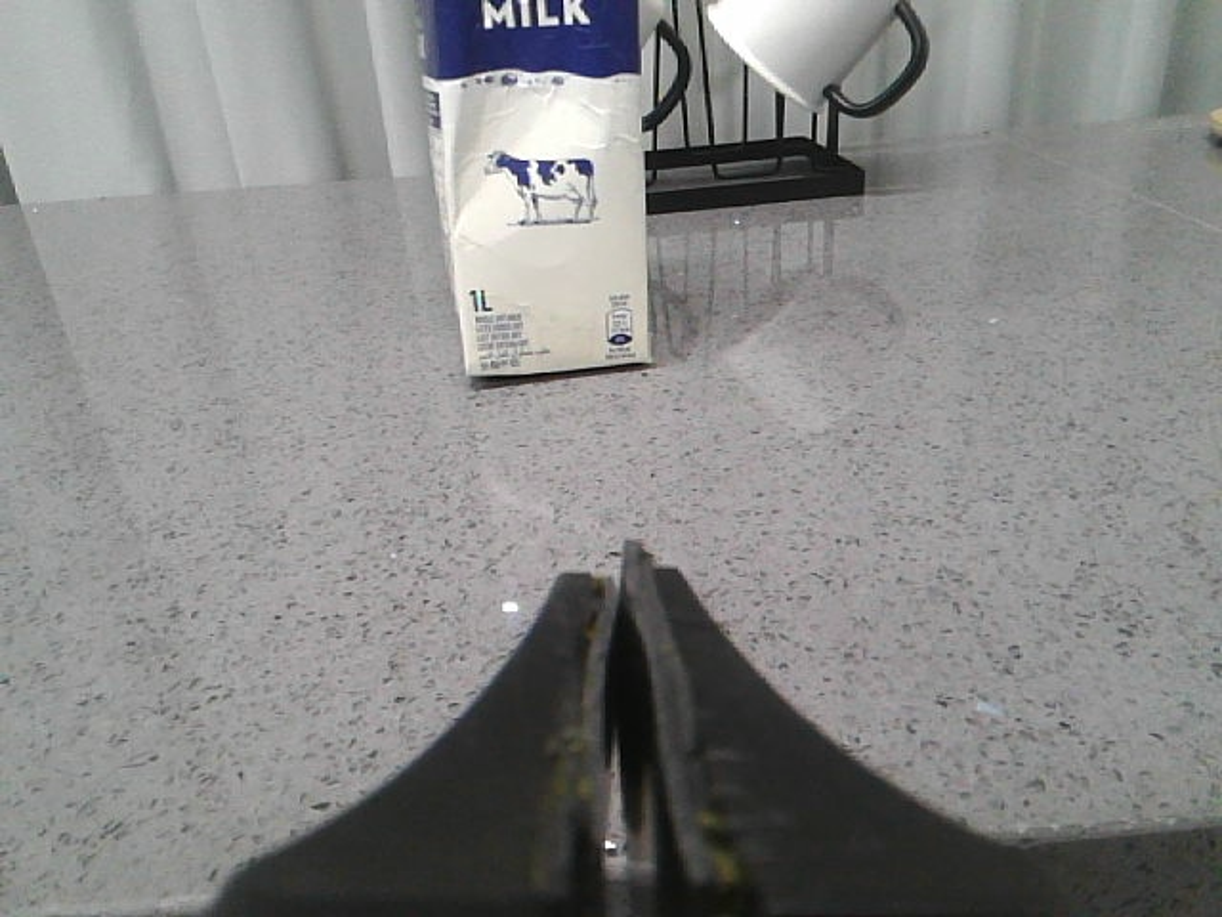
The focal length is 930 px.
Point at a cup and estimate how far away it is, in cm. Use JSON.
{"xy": [804, 46], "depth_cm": 52.8}
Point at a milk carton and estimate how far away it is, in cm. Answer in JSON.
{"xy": [531, 81], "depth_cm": 31.9}
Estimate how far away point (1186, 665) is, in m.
0.206
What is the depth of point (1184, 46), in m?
0.740
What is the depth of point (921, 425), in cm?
31.3
